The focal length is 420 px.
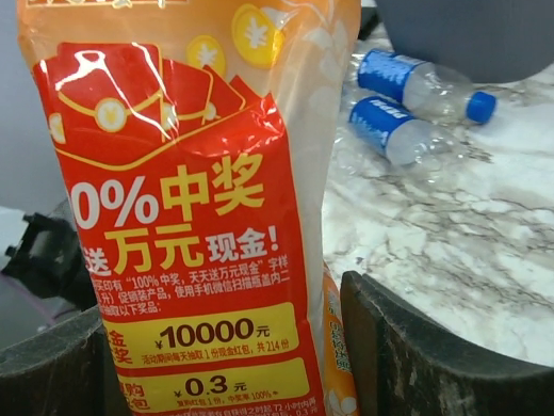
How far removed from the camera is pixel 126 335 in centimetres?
7.8

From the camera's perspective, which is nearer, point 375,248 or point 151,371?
point 151,371

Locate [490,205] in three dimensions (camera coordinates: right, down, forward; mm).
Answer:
(209, -2, 410)

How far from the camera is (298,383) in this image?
81 mm

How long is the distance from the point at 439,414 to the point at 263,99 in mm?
59

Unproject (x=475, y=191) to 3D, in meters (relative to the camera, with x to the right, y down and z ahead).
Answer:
(0.202, -0.016, 0.425)

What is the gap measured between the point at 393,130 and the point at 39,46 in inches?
16.09

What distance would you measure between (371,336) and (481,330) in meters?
0.298

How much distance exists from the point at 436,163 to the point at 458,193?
4.8 cm

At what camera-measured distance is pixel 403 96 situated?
497 mm

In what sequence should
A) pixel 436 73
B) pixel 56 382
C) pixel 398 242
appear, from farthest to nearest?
pixel 436 73 > pixel 398 242 > pixel 56 382

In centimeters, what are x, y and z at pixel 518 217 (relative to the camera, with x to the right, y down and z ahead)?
(22.6, 0.9, 39.1)

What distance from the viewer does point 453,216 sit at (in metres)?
0.421

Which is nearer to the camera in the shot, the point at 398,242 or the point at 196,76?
the point at 196,76

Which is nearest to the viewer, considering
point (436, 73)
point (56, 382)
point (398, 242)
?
point (56, 382)

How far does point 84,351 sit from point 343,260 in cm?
38.5

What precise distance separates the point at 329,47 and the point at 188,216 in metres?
0.046

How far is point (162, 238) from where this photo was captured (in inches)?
2.89

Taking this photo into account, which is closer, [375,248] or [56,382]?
[56,382]

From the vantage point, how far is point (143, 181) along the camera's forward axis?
72 mm

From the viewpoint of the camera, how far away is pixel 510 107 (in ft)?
1.526

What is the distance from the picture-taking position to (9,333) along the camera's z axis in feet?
2.133

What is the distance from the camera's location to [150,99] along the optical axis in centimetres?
7.1
